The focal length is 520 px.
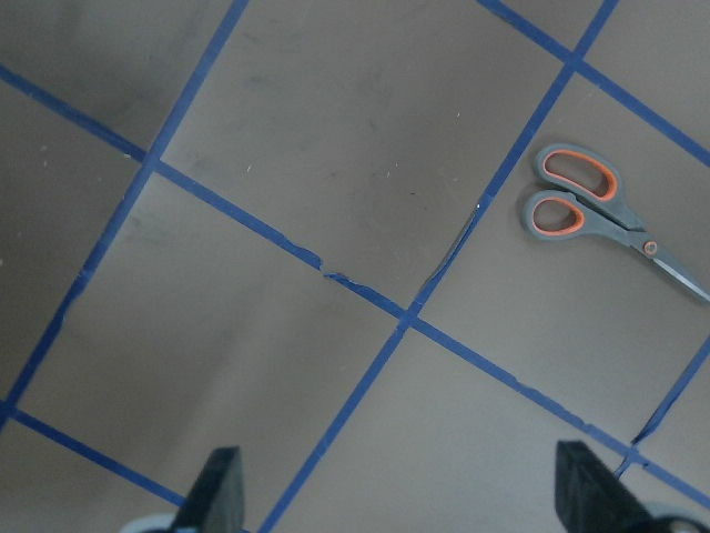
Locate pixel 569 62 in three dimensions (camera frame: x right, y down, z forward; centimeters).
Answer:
(16.6, -16.0, 39.9)

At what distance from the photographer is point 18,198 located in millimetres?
395

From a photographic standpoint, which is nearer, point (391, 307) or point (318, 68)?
point (318, 68)

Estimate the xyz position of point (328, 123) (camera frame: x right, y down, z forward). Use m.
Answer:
(-0.021, -0.112, 0.397)

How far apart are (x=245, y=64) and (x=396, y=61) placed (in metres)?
0.114

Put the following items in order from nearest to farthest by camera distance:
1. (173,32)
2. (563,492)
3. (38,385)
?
(563,492)
(173,32)
(38,385)

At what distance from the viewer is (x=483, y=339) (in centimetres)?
43.2

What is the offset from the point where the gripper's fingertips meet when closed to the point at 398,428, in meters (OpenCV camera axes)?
(0.024, 0.079, 0.280)

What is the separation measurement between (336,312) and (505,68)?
0.763 feet

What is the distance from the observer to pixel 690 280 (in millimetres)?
427

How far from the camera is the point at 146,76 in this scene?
385 mm

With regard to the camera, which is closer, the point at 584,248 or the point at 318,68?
the point at 318,68

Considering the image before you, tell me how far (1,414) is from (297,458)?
9.69 inches

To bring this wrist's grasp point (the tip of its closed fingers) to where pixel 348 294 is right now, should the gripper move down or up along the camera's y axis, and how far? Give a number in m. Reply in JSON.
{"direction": "up", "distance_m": 0.036}

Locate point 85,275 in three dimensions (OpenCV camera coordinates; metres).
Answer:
(-0.214, 0.006, 0.407)

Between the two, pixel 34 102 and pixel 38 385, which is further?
pixel 38 385

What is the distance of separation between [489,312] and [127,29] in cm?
35.6

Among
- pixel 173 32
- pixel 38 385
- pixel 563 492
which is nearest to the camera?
pixel 563 492

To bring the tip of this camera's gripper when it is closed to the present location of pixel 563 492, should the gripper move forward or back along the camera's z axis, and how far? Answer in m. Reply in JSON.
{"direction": "back", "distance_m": 0.020}

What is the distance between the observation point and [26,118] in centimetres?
38.6

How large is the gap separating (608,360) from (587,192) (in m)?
0.146

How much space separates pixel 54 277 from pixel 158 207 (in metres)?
0.100

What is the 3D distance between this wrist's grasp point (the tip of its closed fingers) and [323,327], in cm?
26.6

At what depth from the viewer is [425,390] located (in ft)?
1.432

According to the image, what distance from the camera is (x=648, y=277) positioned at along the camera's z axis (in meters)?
0.430

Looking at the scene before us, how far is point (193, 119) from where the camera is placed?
392 mm

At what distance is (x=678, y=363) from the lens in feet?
1.456
